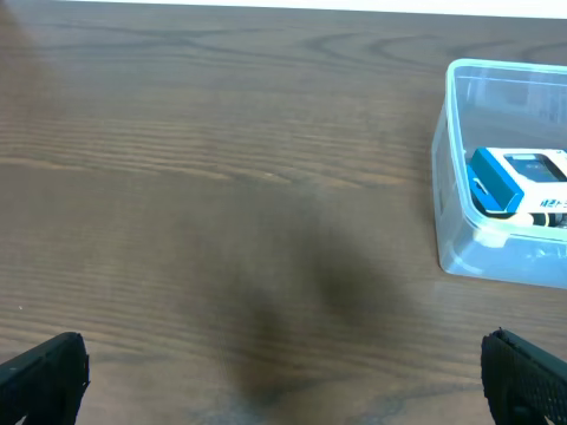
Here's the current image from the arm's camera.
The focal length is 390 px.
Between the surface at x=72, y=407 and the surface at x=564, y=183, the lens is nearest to the surface at x=72, y=407.
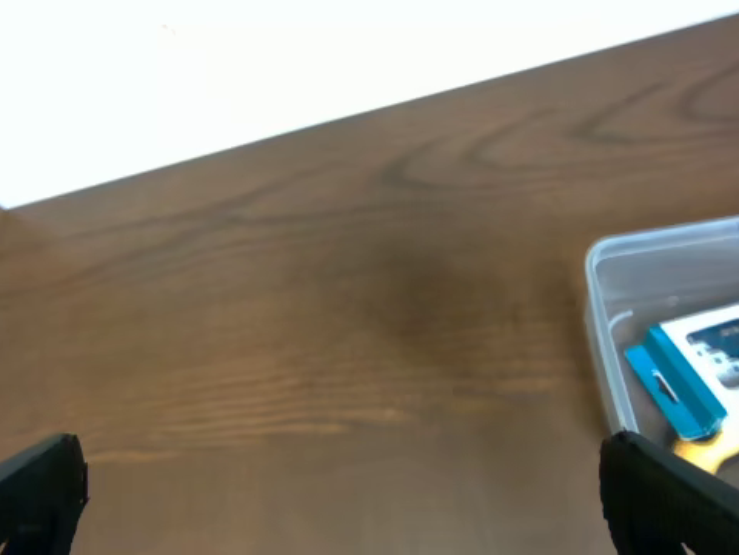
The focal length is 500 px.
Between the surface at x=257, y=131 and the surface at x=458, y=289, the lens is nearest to the surface at x=458, y=289.
